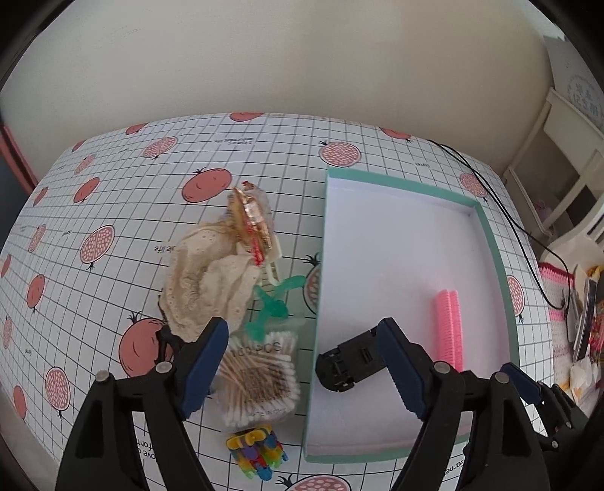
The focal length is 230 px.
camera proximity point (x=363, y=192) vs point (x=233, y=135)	point (x=363, y=192)
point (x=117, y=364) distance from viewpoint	6.3 inches
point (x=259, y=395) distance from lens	5.4 inches
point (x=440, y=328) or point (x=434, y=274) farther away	point (x=434, y=274)
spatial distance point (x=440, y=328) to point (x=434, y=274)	2.5 inches
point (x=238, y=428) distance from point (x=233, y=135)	15.4 inches
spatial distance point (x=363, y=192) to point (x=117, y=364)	13.3 inches
